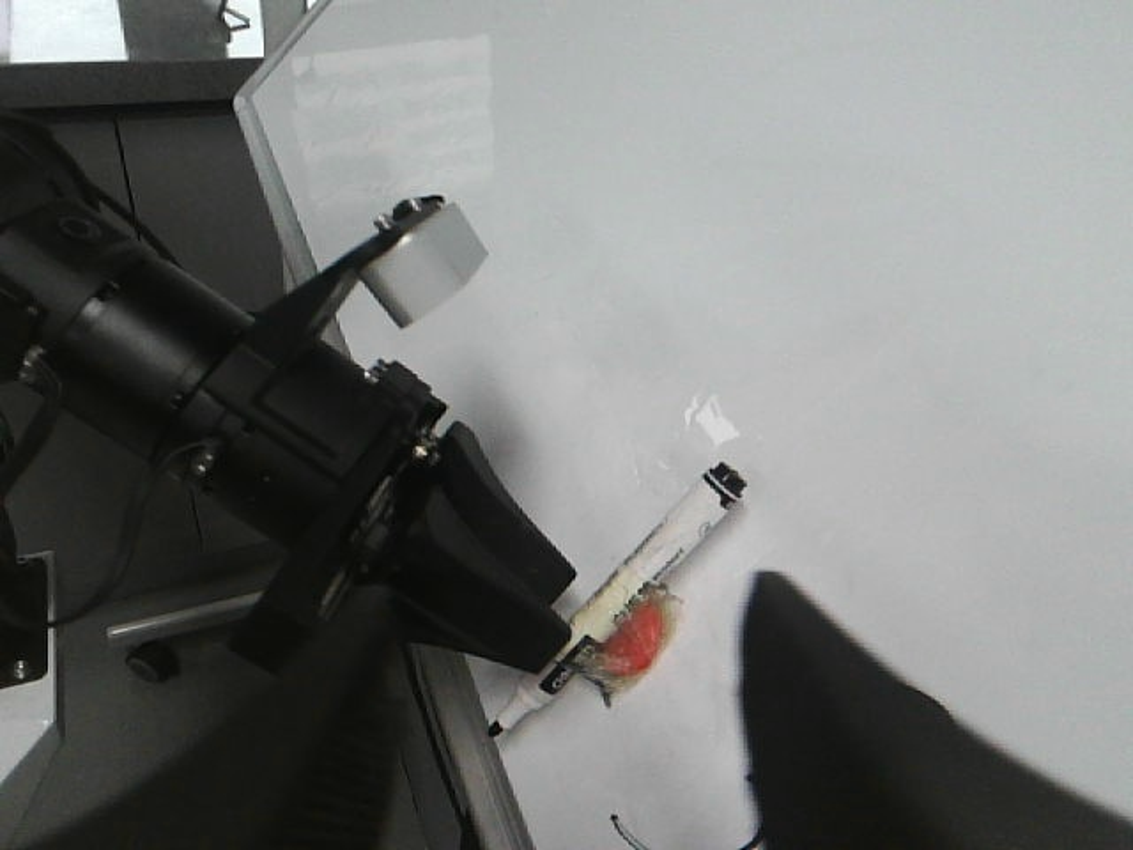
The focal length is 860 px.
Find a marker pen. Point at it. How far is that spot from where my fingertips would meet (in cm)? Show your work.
Where the fingertips would meet: at (578, 642), depth ≈ 11.7 cm
Marker pen: at (717, 491), depth ≈ 30.7 cm
Ahead = object depth − fingertip depth = 30.7 − 11.7 = 19.0 cm
Right of the fingertips ≈ 5.1 cm
Down from the fingertips ≈ -0.2 cm
Straight-line distance = √(ahead² + right² + down²) = √(19.0² + 5.1² + (-0.2)²) = 19.7 cm
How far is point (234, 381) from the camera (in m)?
0.25
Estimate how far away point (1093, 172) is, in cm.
29.3
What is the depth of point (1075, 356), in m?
0.28
